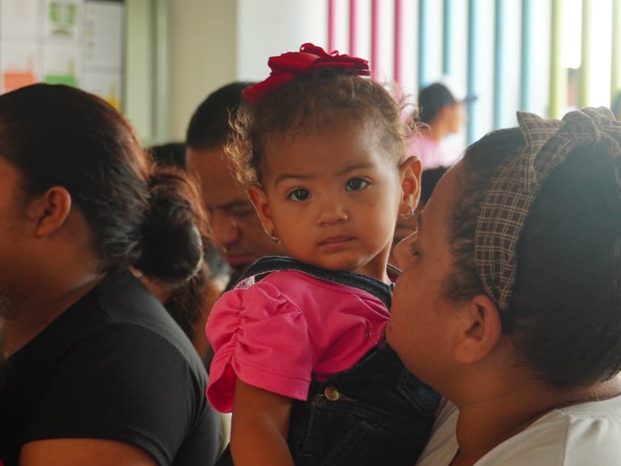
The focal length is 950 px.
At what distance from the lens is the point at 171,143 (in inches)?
115

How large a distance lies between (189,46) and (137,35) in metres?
0.42

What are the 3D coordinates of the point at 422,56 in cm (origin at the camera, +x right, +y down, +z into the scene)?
(68, -106, 576)

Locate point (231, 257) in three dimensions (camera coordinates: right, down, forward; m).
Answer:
(-0.19, 0.06, 2.20)

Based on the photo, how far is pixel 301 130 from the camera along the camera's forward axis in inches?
56.0

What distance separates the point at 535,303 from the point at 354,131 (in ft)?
1.46

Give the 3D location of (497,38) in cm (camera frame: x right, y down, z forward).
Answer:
(102, -106, 523)

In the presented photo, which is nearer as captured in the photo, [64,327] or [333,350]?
[333,350]

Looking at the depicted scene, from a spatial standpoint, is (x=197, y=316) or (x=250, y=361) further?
(x=197, y=316)

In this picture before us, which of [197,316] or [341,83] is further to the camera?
[197,316]

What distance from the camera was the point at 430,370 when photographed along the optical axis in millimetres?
1223

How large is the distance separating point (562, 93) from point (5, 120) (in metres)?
3.68

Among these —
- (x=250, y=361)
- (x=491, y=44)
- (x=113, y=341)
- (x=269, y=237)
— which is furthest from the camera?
(x=491, y=44)

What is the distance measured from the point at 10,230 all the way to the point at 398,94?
0.76m

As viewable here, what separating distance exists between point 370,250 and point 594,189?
41cm

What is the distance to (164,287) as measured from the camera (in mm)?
2007

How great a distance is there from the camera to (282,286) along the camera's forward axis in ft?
4.49

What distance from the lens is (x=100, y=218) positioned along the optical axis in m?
1.79

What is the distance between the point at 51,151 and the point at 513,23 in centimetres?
397

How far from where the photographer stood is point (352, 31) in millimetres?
6049

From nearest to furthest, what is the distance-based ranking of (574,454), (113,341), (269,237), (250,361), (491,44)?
(574,454) → (250,361) → (113,341) → (269,237) → (491,44)

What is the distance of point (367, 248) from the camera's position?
4.62 ft

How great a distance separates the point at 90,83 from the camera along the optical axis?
6578 mm
